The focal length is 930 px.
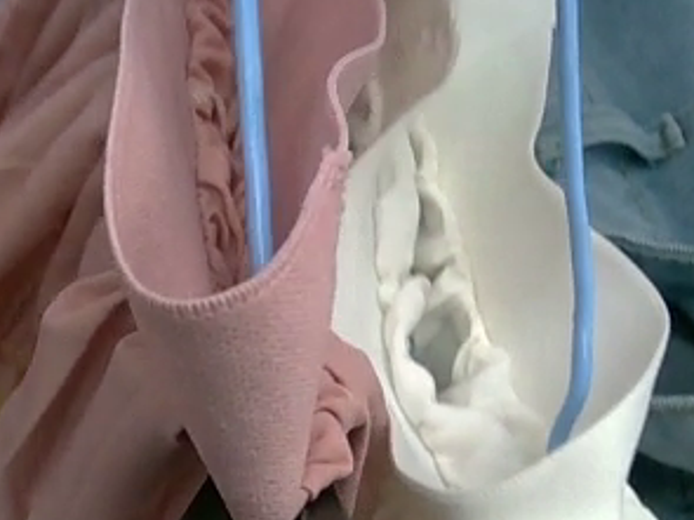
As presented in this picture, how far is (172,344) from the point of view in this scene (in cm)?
9.8

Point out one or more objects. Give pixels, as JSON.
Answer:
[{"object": "thin blue hanger", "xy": [252, 76]}]

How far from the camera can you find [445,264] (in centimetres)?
19.2

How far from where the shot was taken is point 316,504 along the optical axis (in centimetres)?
11.5

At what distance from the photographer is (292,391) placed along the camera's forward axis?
105 millimetres
